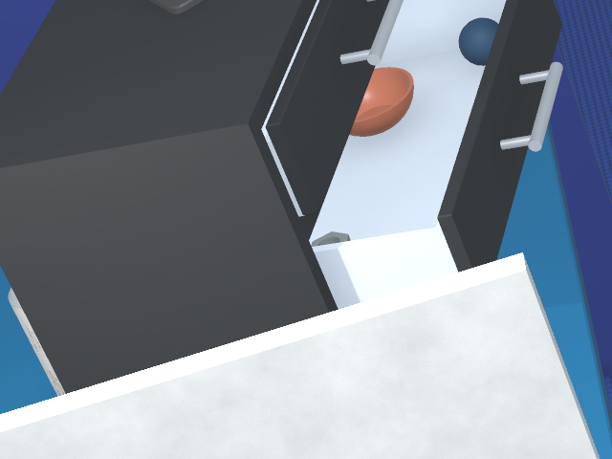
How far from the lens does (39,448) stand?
5.224ft

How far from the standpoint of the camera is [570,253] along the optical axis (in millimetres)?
2162

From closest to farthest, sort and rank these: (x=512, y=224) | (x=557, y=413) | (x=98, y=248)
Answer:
(x=557, y=413), (x=98, y=248), (x=512, y=224)

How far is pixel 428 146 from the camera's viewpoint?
7.027 feet

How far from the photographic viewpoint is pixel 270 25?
1.961 m

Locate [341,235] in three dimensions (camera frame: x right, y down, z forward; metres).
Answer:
(0.029, 0.005, 2.039)

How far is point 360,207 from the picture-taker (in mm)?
2099

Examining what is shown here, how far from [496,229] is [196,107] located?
26.7 centimetres

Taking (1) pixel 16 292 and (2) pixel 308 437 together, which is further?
(1) pixel 16 292

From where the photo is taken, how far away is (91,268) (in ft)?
6.431

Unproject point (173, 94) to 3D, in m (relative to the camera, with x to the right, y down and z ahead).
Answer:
(-0.103, -0.105, 1.922)

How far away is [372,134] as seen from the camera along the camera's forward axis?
7.140 feet

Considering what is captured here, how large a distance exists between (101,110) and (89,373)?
0.751ft

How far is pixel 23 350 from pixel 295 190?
539 mm

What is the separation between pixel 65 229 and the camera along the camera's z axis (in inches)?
76.46

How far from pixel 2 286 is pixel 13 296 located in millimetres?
279

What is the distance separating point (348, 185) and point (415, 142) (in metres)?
0.072

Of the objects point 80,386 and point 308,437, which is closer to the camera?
point 308,437

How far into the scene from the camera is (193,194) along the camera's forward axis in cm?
189.2

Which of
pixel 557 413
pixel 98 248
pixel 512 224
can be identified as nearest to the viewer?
pixel 557 413

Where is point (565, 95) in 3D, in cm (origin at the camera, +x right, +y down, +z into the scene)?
(29.9, -15.4, 285.2)

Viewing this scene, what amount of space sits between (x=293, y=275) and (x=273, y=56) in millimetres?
170
